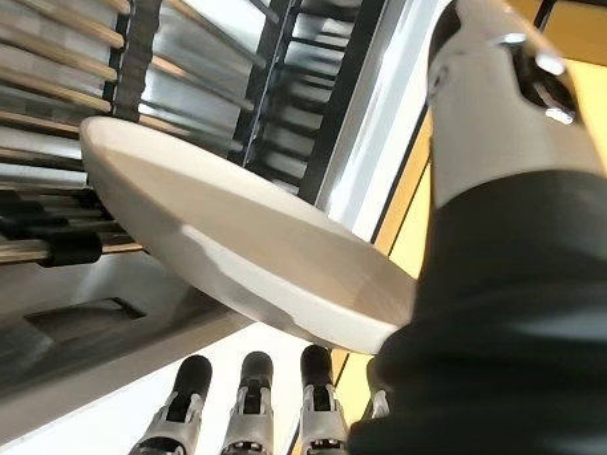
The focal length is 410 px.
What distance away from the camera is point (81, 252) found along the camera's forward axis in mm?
144

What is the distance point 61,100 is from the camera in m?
0.194

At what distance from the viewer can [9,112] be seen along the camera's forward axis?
17.7 cm

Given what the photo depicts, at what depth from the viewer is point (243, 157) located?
0.318 meters

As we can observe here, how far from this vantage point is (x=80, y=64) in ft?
0.648

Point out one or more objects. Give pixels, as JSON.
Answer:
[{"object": "plate", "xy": [250, 244]}]

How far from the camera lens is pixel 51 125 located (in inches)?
7.58
